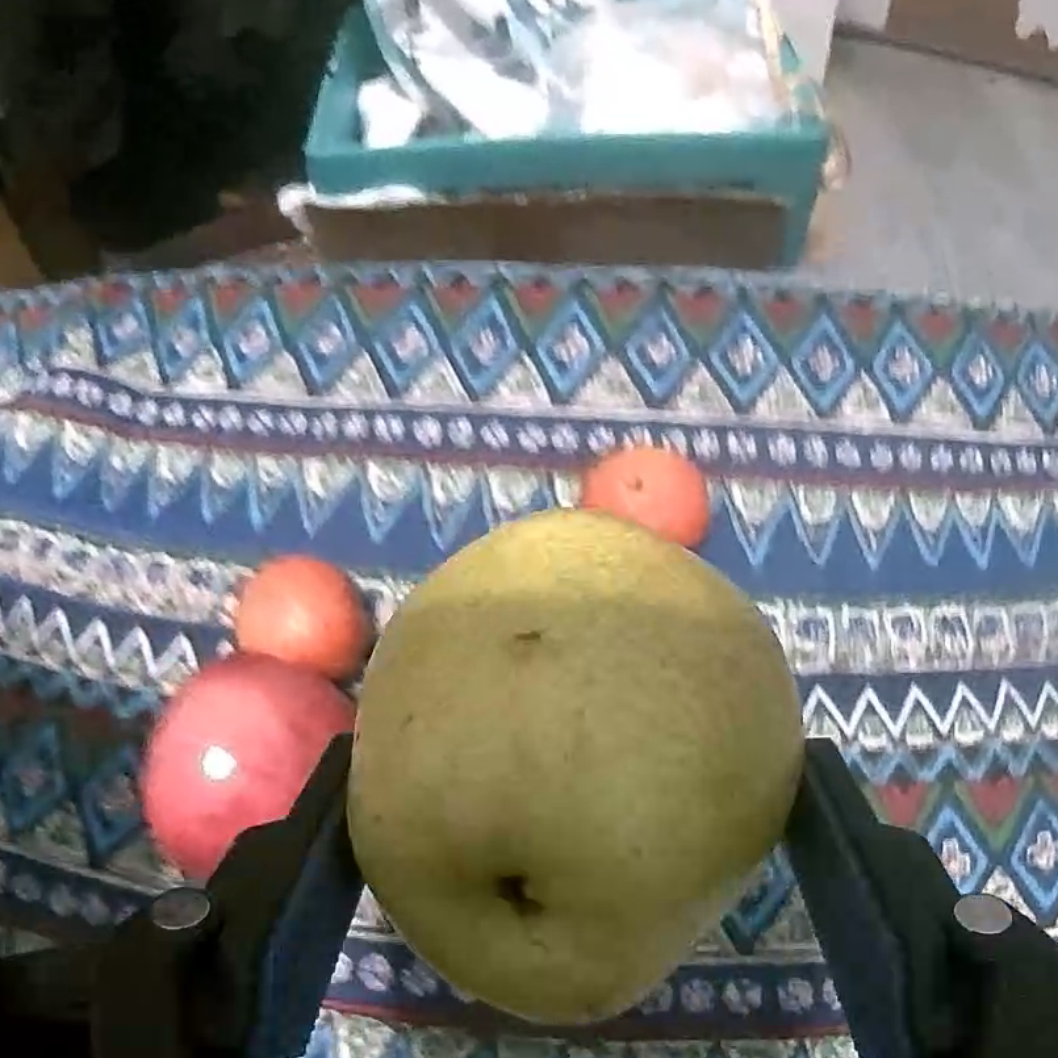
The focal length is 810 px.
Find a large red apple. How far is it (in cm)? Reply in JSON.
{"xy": [231, 753], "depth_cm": 19.4}
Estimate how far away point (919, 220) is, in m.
1.026
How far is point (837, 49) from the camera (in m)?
1.338
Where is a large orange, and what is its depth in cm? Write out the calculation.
Position in the image: (648, 486)
Edge pixels: (594, 466), (709, 511)
Span in pixels = sqrt((709 - 594)**2 + (511 - 466)**2) = 123 px
Actual span ~ 4.3 cm
Depth = focal length * actual span / span in pixels = 810 * 4.3 / 123 = 28.3 cm
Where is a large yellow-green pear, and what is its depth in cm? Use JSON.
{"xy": [582, 735], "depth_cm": 8.1}
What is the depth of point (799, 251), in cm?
57.1
